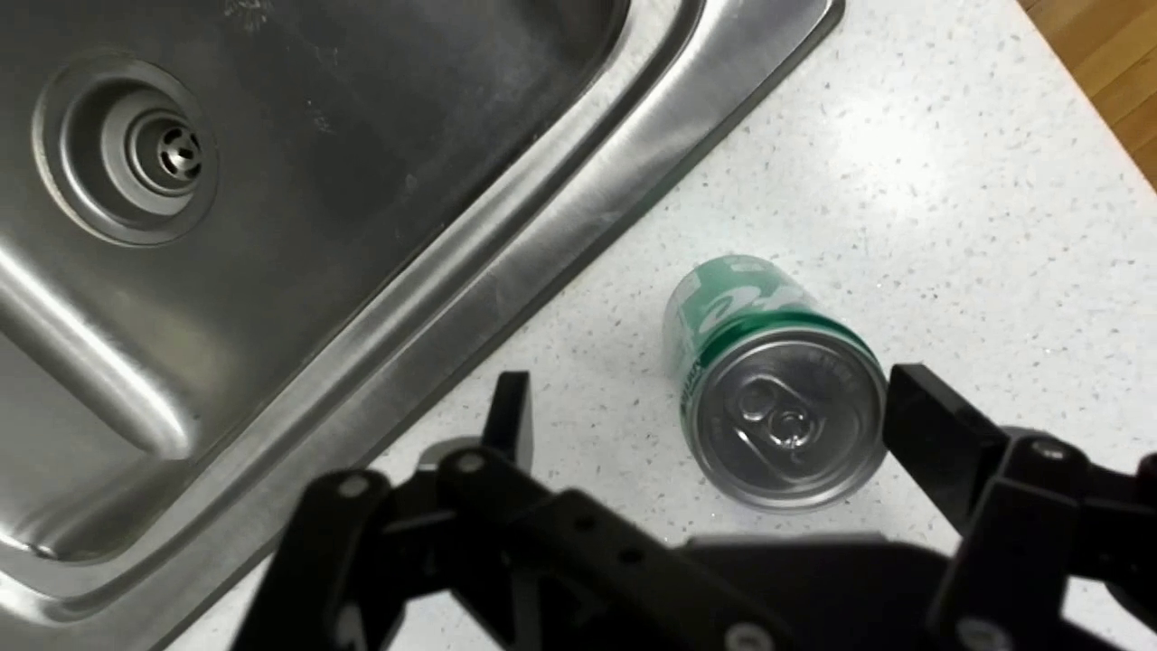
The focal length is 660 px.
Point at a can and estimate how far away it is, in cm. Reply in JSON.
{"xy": [777, 372], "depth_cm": 19.5}
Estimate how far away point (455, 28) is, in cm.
37.1
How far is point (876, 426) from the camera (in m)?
0.19
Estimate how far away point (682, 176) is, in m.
0.27
